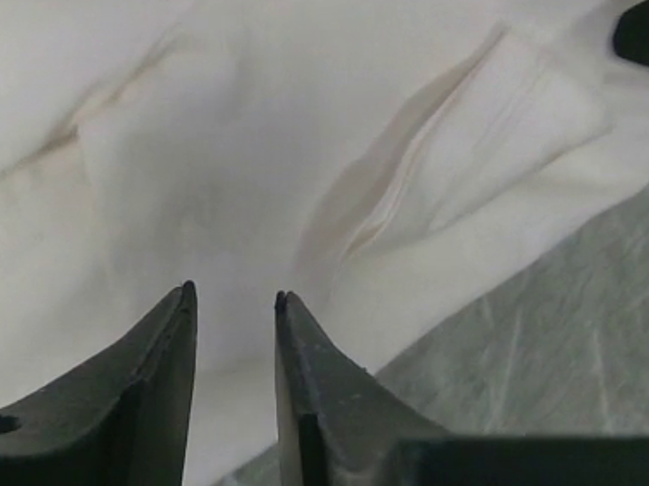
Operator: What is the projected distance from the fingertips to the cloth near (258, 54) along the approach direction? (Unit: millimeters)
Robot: 108 millimeters
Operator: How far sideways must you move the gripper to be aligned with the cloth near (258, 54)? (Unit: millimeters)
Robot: 3 millimeters to the right
